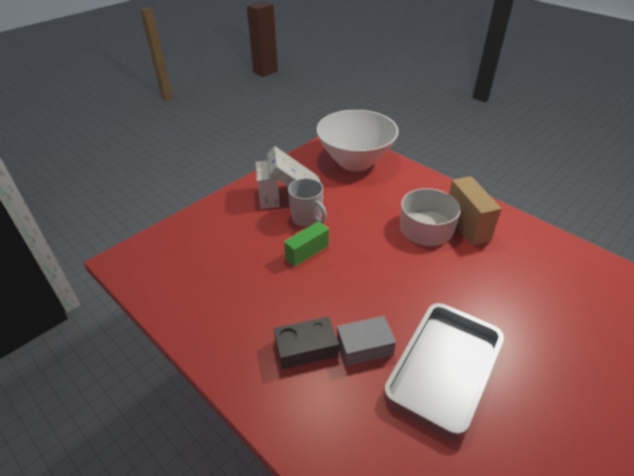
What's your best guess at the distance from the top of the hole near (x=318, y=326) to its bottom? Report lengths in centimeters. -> 0.3
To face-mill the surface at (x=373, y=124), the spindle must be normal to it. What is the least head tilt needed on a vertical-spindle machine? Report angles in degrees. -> 63
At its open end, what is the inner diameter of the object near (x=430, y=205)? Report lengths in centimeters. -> 12.1
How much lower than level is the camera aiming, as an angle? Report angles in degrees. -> 42
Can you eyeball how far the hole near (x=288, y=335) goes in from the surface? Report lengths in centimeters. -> 0.6
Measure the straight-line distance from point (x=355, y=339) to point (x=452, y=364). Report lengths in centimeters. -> 17.0
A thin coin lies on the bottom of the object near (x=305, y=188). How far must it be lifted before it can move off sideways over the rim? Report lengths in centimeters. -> 8.1
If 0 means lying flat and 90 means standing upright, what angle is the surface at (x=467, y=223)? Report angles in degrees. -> 90
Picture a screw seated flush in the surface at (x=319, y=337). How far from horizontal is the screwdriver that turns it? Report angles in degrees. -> 90
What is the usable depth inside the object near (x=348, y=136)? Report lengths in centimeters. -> 9.6
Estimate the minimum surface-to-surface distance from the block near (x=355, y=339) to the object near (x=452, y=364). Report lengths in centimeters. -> 1.7
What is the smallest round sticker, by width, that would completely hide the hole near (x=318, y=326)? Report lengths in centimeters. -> 1.6
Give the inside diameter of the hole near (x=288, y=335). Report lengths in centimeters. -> 3.1
